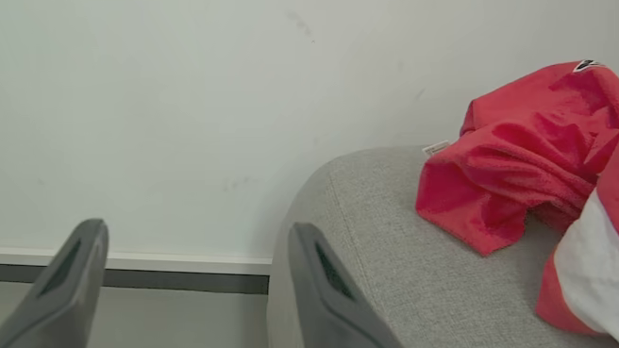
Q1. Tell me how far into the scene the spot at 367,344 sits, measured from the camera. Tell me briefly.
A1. Roughly 7.5 centimeters.

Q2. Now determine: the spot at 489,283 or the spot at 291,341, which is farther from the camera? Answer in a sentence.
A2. That would be the spot at 291,341.

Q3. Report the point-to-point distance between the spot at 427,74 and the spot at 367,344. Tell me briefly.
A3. About 58.0 centimeters.

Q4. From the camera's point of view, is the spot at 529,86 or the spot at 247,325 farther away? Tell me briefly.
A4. The spot at 247,325, by depth.

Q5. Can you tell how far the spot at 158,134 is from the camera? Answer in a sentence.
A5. That's 60.1 centimeters.

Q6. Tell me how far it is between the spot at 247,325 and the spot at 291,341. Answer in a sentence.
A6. My estimate is 32.7 centimeters.

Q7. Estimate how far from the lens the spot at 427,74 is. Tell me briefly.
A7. Roughly 61.9 centimeters from the viewpoint.

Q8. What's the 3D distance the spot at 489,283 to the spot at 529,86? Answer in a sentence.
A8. I'd say 20.7 centimeters.

